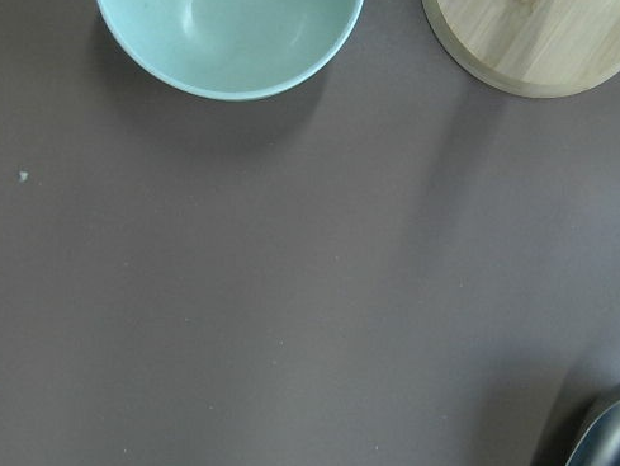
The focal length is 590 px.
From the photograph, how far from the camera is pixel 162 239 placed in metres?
0.340

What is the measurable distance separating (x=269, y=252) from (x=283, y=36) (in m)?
0.122

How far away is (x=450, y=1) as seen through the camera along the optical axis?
1.112ft

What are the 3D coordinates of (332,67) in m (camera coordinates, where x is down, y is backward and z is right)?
(-0.097, -0.346, 0.014)

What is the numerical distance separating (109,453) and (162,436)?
0.102 feet

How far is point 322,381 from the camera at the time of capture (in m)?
0.341

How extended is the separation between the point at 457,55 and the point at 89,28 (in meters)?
0.214

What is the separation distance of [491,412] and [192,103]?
25.2cm

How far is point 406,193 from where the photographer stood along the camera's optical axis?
13.62 inches

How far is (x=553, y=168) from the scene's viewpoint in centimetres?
35.0

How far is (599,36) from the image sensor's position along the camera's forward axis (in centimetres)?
34.2

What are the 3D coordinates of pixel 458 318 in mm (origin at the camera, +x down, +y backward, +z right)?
(50, -345, 88)

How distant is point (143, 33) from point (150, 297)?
144mm

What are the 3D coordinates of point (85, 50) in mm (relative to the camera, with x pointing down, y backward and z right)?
(-105, -341, -129)

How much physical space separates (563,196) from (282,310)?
18.2 cm

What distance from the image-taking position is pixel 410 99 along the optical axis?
0.347 metres

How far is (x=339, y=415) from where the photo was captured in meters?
0.341

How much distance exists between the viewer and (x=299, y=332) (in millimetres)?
341
